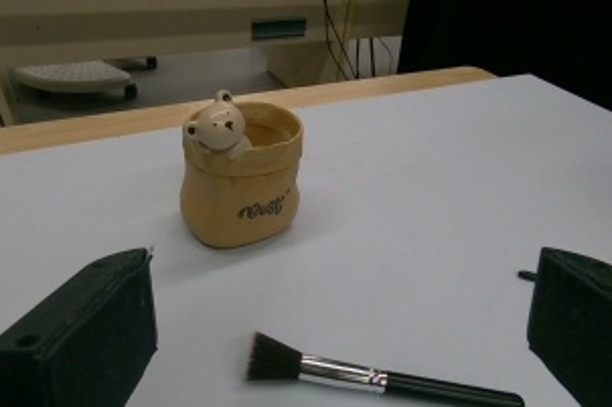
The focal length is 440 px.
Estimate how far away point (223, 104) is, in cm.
24.8
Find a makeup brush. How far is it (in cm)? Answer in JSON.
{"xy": [276, 363], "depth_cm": 23.0}
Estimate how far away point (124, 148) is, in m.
0.40
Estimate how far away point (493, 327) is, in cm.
27.6
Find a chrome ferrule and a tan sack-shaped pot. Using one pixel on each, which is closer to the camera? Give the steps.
Chrome ferrule: pixel (327, 371), depth ≈ 23.2 cm
Tan sack-shaped pot: pixel (240, 191), depth ≈ 27.8 cm
Comparison: 23.2 < 27.8
Closer: chrome ferrule
